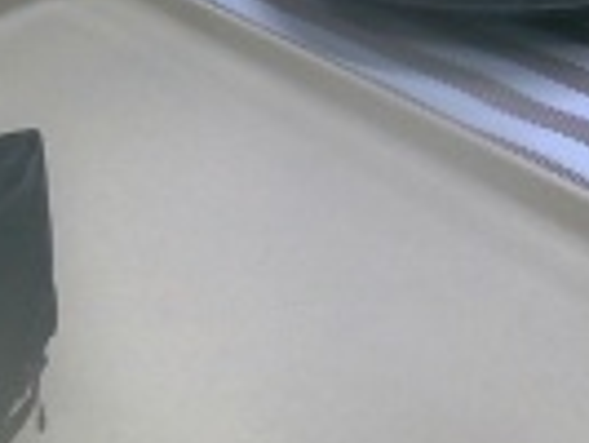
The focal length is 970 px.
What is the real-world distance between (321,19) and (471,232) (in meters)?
0.12

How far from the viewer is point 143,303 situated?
0.776 feet

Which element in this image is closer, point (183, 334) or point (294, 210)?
point (183, 334)

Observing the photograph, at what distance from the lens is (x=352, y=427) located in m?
0.20

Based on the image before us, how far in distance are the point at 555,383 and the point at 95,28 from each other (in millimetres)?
215

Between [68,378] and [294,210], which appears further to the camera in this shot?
[294,210]

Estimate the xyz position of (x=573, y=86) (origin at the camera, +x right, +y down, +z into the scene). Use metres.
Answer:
(0.084, -0.041, 0.286)

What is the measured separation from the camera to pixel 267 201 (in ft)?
0.85

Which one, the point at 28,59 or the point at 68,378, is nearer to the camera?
the point at 68,378

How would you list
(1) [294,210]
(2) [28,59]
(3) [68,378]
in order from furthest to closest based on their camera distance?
(2) [28,59] → (1) [294,210] → (3) [68,378]

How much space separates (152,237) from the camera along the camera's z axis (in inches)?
10.03

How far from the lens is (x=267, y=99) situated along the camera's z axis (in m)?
0.29

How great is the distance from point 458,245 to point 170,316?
0.07 meters

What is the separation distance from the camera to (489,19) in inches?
12.63

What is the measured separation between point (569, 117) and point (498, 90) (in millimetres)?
25

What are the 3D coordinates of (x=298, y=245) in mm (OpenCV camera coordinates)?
(1, 6, 245)

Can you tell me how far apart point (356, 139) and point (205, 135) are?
45mm

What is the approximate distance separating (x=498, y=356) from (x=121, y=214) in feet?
0.36

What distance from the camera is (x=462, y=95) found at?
29.0 centimetres

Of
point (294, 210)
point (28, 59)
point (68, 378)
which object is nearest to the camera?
point (68, 378)

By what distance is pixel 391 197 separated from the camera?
0.25m

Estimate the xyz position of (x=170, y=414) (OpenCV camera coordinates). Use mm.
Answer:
(-26, 40, 211)

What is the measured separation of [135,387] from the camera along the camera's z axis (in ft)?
0.71
